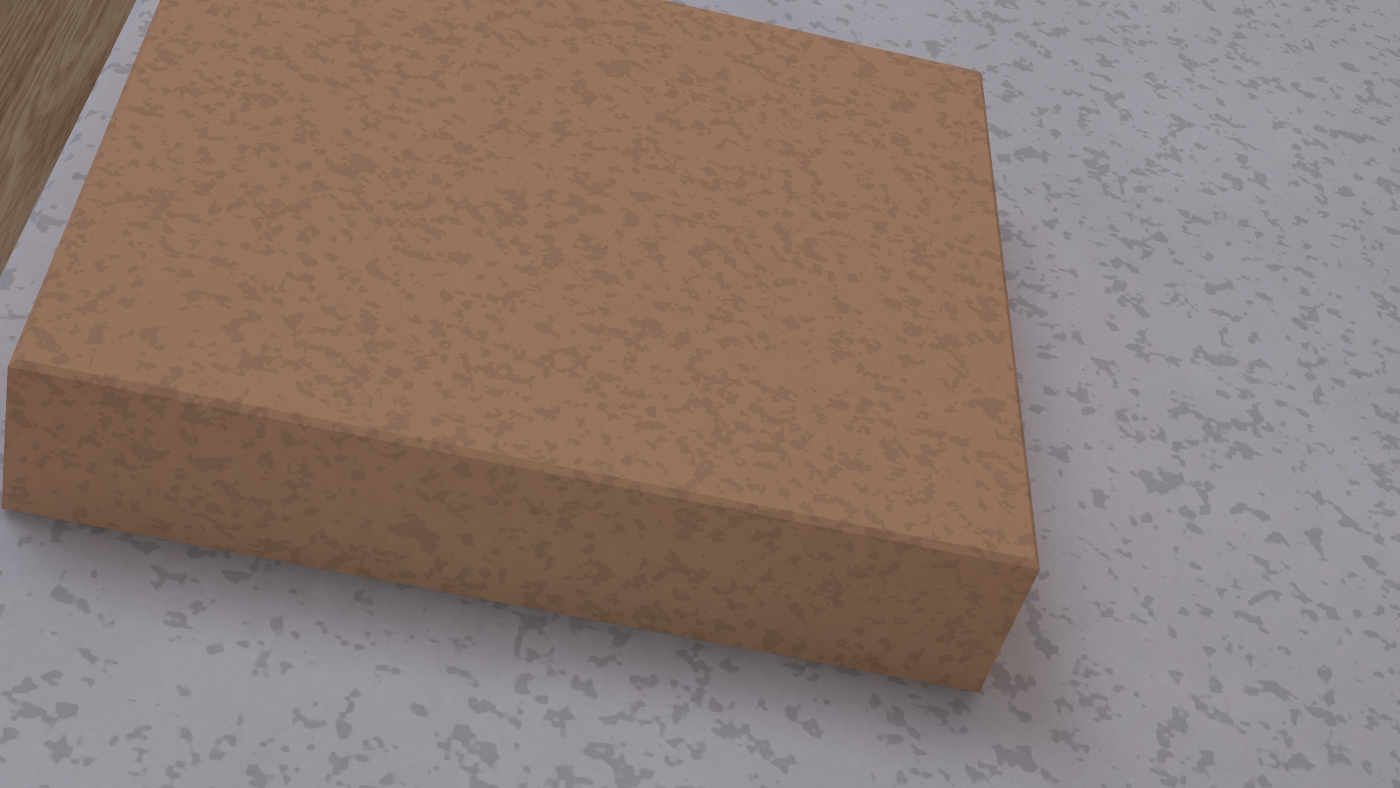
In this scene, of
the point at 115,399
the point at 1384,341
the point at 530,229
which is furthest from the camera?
the point at 1384,341

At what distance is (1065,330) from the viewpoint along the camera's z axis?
14.22 inches

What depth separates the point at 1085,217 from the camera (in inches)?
15.26

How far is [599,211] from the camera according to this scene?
31.1 cm

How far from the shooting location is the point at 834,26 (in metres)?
0.41

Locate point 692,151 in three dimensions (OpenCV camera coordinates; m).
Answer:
(-0.001, -0.036, 0.328)

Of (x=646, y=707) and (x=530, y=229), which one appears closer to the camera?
(x=646, y=707)

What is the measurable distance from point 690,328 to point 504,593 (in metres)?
0.04

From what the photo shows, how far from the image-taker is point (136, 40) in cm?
35.9

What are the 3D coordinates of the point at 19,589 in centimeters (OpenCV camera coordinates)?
(-8.4, 2.4, 27.0)

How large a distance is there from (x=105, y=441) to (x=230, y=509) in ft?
0.06

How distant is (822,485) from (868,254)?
0.05 m

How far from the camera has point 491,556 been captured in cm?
28.1

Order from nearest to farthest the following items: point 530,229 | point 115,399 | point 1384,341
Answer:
1. point 115,399
2. point 530,229
3. point 1384,341

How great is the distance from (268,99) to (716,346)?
2.94 inches

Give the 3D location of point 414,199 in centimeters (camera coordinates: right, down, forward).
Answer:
(-3.9, -2.7, 30.3)

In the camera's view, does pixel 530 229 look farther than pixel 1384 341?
No

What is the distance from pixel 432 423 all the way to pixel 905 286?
0.08m

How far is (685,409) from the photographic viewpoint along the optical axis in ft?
0.93

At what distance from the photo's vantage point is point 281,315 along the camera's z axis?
27.9 centimetres

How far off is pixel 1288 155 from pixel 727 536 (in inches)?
7.50

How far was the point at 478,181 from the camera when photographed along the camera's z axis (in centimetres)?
31.0
